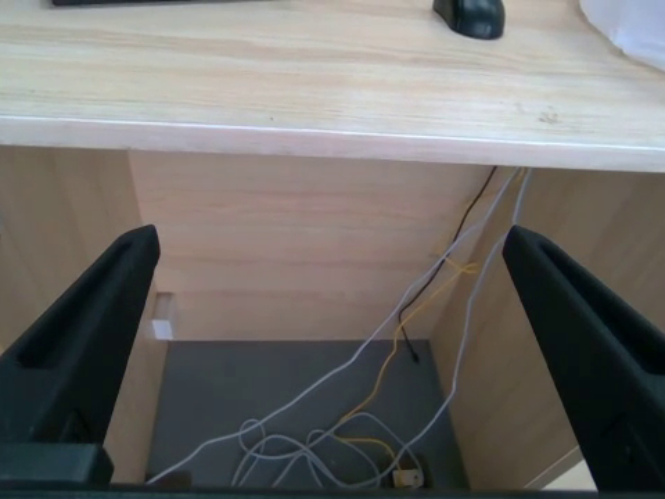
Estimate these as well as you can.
Operator: Say which is more distant from the camera: the spot at x=352, y=183 or the spot at x=473, y=363.
Robot: the spot at x=473, y=363
Operator: In this picture, how far from the camera is the spot at x=272, y=186?
Robot: 0.907 metres
Operator: I want to know how far the spot at x=608, y=143 is from the camera.
Robot: 0.315 metres
Operator: Between the spot at x=593, y=93 and the spot at x=367, y=223, which is nearer the lens?
Robot: the spot at x=593, y=93
